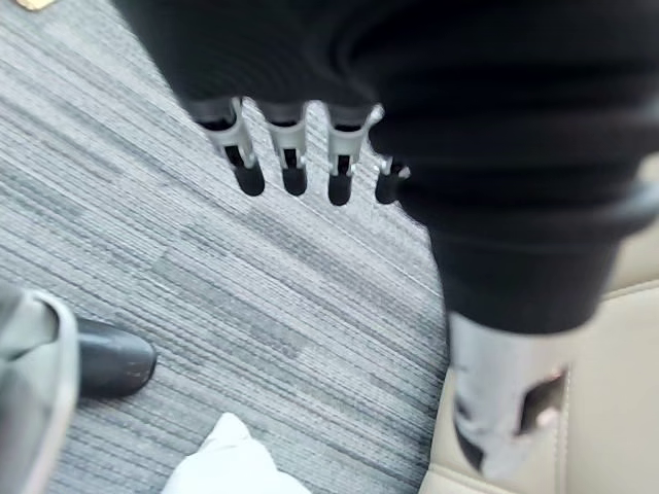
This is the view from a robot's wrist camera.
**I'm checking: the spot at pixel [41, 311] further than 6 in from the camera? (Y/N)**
Y

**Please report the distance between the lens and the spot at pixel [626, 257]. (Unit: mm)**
283 mm

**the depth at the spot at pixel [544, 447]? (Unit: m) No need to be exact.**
0.26 m

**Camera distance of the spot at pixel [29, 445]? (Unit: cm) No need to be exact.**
16 cm

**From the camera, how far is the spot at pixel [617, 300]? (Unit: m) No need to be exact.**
0.27 m

